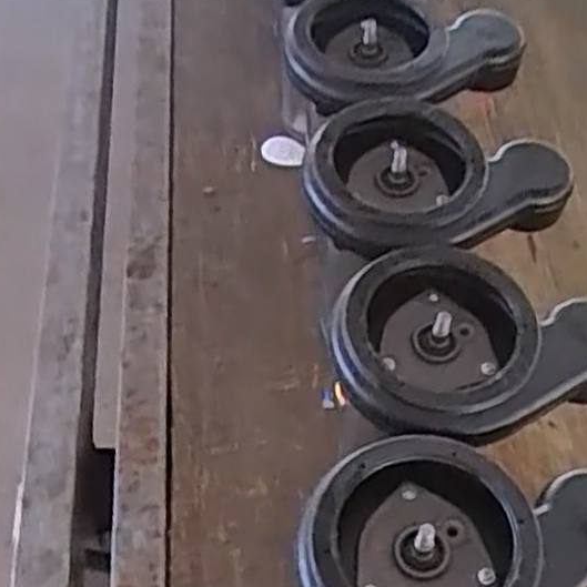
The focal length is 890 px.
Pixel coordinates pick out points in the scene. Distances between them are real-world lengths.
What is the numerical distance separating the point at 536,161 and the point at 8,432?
1126mm

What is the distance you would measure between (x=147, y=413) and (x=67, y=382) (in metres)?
0.07

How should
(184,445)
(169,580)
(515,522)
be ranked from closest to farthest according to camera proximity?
(515,522) < (169,580) < (184,445)

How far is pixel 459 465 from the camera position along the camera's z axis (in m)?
0.44

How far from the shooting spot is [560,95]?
89.6cm

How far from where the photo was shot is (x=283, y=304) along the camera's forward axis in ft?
2.37

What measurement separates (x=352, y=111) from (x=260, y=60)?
27.8 cm

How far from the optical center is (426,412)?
0.46 m

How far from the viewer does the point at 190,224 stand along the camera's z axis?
79.3 centimetres

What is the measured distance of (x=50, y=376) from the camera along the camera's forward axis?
0.68 metres

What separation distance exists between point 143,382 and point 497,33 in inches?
14.57

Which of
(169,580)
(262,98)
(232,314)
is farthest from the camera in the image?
(262,98)

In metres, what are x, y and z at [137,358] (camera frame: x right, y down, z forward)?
(-0.120, 0.051, 0.696)

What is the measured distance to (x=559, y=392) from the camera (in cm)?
47.9

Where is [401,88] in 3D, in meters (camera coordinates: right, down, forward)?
(0.076, -0.143, 0.629)

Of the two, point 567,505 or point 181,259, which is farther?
point 181,259

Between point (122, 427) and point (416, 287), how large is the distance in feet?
0.85

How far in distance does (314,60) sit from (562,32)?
0.43 meters

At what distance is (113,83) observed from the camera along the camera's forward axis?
35.21 inches

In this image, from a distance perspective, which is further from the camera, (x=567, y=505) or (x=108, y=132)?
(x=108, y=132)

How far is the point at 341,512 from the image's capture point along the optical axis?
434mm

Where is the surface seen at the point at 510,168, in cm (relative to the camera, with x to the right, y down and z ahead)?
(14.2, -8.2, 57.8)

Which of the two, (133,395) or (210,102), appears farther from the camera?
(210,102)
